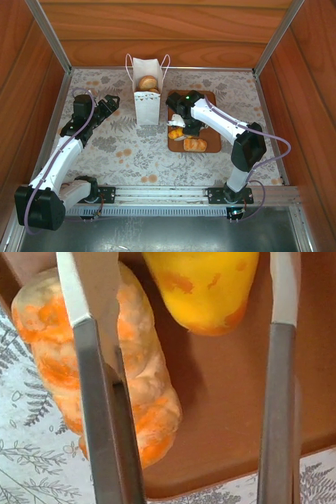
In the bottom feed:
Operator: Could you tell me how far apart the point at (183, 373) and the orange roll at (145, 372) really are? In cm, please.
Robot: 5.5 centimetres
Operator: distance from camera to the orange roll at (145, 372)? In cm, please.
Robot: 16.4 centimetres
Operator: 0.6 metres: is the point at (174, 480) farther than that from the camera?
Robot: no
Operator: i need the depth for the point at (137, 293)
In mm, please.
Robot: 146 millimetres
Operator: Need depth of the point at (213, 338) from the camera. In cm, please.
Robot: 20.4 centimetres
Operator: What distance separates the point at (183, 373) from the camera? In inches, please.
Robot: 8.5 inches
